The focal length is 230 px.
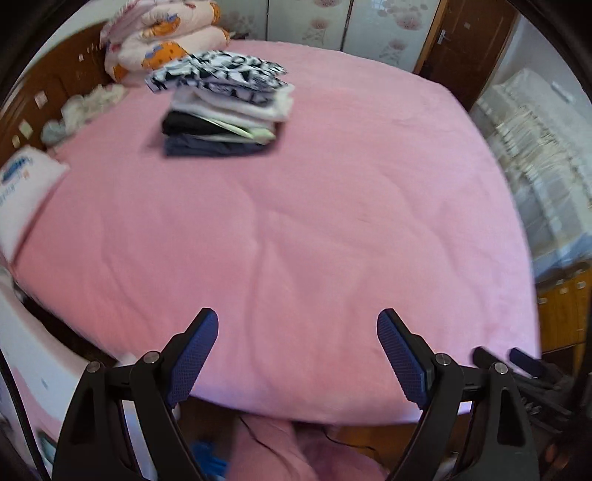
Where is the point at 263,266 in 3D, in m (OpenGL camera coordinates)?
(-0.052, -0.028, -0.383)

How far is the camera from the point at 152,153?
0.481m

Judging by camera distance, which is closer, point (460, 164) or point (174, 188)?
point (174, 188)

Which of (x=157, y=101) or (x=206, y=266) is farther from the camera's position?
(x=157, y=101)

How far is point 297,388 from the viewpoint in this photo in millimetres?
308

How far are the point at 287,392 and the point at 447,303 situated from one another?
13.73 inches

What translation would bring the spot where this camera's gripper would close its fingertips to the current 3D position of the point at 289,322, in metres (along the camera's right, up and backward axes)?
(-0.008, -0.078, -0.217)

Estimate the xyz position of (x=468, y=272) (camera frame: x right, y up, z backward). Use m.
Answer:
(0.404, -0.051, -0.417)

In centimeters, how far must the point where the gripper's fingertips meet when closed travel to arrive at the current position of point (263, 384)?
24.9

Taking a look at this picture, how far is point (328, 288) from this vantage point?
0.377m

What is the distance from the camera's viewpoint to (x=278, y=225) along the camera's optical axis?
42.1 centimetres

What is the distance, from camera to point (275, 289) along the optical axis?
368mm

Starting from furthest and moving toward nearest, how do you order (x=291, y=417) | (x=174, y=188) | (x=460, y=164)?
(x=460, y=164) > (x=174, y=188) > (x=291, y=417)

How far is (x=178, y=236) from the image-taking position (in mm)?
390

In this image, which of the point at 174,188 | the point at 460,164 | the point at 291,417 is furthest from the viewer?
the point at 460,164

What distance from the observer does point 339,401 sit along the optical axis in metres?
0.306

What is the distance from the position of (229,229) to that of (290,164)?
20.9cm

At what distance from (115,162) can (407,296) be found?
796 millimetres

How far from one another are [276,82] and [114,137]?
57.5 centimetres

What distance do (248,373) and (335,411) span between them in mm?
159

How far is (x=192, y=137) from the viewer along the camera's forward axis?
457 millimetres

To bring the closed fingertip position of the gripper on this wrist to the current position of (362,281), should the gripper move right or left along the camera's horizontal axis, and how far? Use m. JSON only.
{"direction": "right", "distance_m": 0.119}

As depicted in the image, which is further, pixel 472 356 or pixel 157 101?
pixel 157 101

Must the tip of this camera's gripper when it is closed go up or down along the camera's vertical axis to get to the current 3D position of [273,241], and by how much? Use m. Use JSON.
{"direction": "up", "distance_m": 0.052}

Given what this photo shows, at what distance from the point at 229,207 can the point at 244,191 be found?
4.9cm

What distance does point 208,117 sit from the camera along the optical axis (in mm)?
414

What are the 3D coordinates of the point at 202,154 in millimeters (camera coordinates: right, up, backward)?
(-221, 231, -485)
